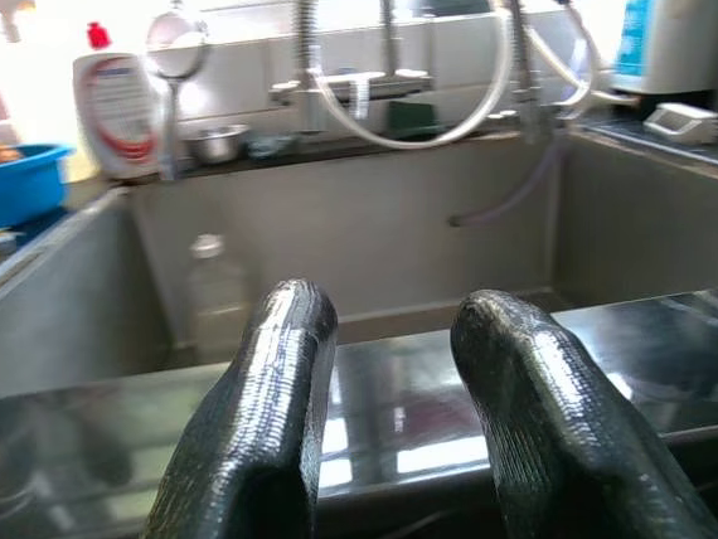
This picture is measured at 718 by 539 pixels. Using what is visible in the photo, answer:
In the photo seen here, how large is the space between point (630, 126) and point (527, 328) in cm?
56.1

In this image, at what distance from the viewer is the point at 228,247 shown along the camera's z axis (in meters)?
0.63

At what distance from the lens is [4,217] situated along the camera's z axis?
0.43m

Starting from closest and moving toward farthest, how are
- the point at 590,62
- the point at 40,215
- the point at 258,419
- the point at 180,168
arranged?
the point at 258,419
the point at 40,215
the point at 590,62
the point at 180,168

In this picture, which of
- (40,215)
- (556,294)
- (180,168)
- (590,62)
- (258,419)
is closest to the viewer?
(258,419)

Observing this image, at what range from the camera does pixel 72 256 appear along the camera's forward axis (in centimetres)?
43.0

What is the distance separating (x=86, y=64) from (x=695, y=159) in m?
0.59

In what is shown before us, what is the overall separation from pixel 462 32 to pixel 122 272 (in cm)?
48.4

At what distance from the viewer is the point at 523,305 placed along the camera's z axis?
0.285ft

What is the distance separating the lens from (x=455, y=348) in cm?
10.6

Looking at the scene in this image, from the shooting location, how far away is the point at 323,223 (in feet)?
2.08

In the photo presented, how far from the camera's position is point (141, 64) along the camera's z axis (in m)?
0.55

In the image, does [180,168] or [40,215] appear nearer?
[40,215]

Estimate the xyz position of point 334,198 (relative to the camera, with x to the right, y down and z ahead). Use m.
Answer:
(-0.031, -0.086, 0.624)

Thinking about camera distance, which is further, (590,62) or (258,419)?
(590,62)

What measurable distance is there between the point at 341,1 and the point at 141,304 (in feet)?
1.39

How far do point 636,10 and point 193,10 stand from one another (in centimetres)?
49.3

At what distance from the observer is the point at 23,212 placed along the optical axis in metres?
0.44

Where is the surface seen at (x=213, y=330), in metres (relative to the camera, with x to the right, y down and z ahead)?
(-0.170, 0.072, 0.589)

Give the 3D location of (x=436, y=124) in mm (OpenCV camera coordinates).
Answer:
(96, -181, 635)

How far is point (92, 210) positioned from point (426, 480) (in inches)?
17.97

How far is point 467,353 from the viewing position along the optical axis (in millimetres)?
97
